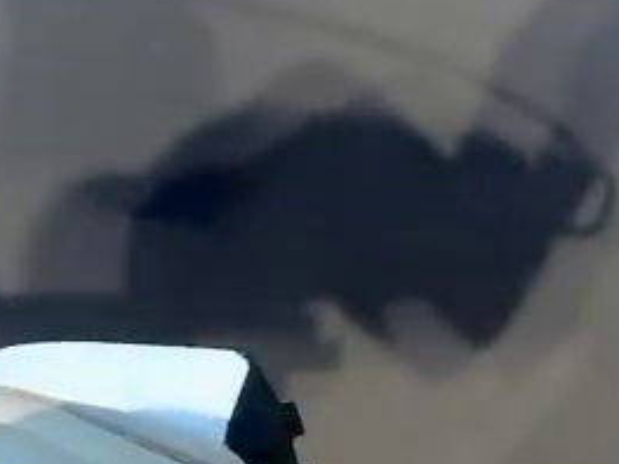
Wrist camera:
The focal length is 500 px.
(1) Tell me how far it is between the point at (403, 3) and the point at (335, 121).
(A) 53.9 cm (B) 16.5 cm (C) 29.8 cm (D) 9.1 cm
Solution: (D) 9.1 cm
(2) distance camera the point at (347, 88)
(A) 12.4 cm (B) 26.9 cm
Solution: (B) 26.9 cm
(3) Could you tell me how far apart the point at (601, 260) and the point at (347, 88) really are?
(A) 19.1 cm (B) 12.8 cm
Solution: (A) 19.1 cm
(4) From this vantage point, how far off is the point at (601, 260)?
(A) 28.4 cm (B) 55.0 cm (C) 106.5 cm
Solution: (A) 28.4 cm
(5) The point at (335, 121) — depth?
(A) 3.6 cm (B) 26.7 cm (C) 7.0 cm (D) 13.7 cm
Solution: (B) 26.7 cm
